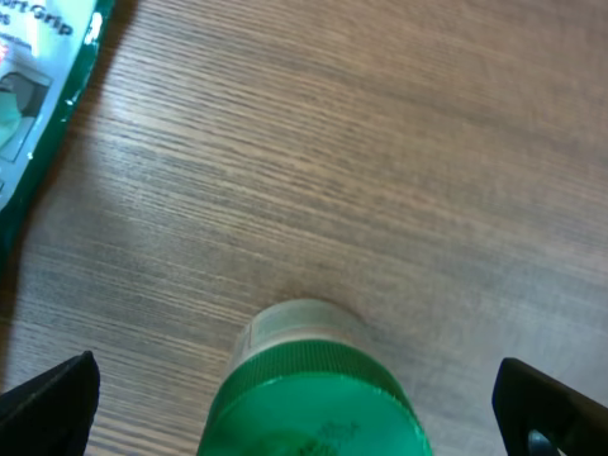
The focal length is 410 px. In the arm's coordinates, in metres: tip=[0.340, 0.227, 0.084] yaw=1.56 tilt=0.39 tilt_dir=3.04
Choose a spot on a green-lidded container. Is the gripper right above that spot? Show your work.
Green-lidded container: pixel (309, 400)
Going straight down, the gripper lands at: (293, 353)
Error right in the image ≈ 0.004 m
Error up in the image ≈ -0.009 m
Image right, in the arm's axes = (cos(yaw), sin(yaw)) = (cos(1.56), sin(1.56)) = (0.011, 1.000)
Image up, in the arm's axes = (-sin(yaw), cos(yaw)) = (-1.000, 0.011)
Move = error right * image right + error up * image up = 0.004 * (0.011, 1.000) + (-0.009) * (-1.000, 0.011) = (0.009, 0.004) m
Target = tip + move = (0.340, 0.227) + (0.009, 0.004) = (0.349, 0.231) m
Length of the move = sqrt(0.009^2 + 0.004^2) = 0.010 m
Lined up (within 0.02 m)? 0.010 < 0.02, so yes
